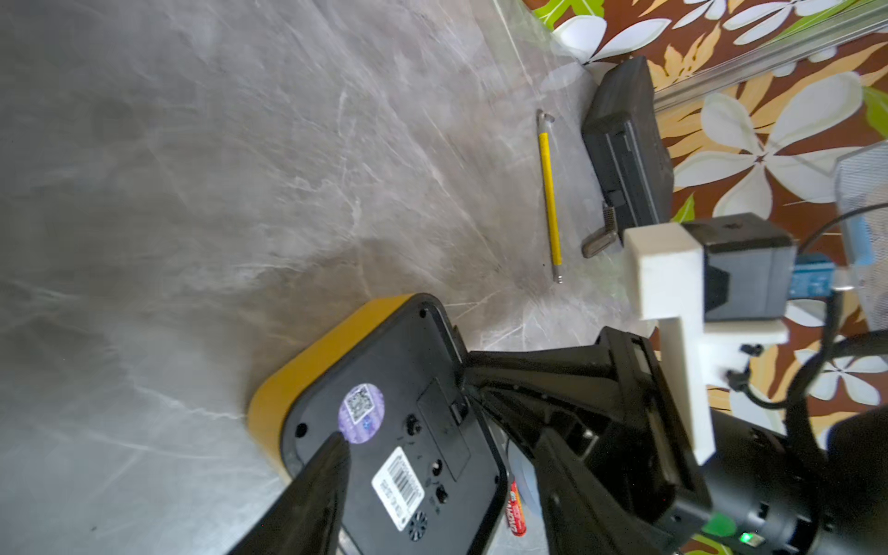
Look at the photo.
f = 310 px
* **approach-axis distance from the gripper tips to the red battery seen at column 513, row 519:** 8.3 cm
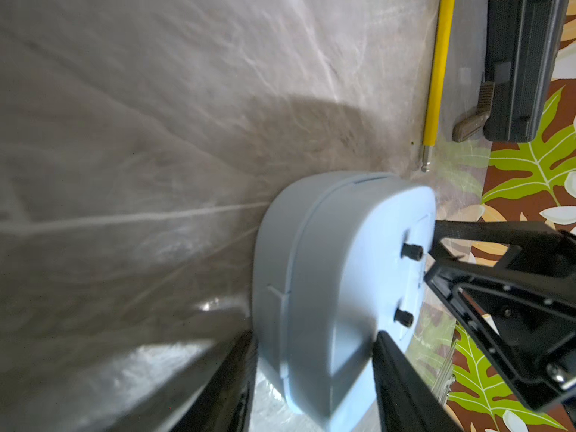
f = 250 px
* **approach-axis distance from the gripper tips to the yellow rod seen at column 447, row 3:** 15.6 cm
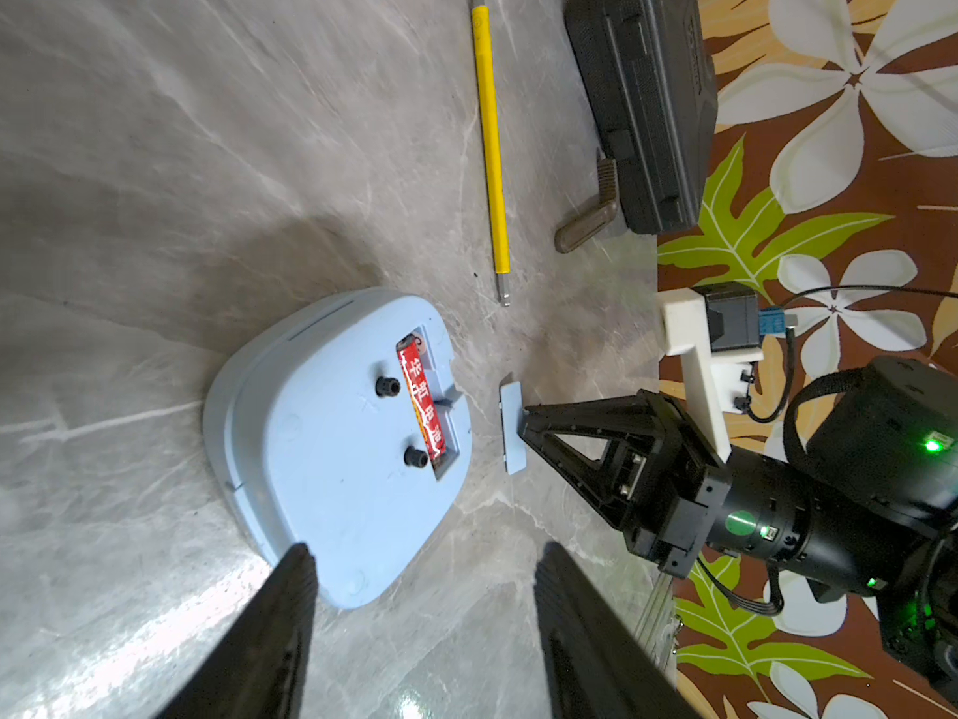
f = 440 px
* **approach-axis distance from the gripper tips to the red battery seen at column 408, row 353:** 7.7 cm
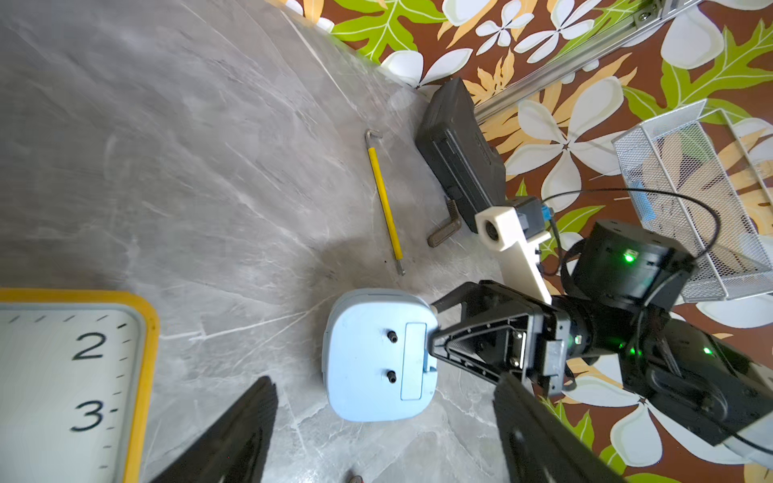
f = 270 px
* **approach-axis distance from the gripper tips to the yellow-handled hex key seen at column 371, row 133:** 32.3 cm
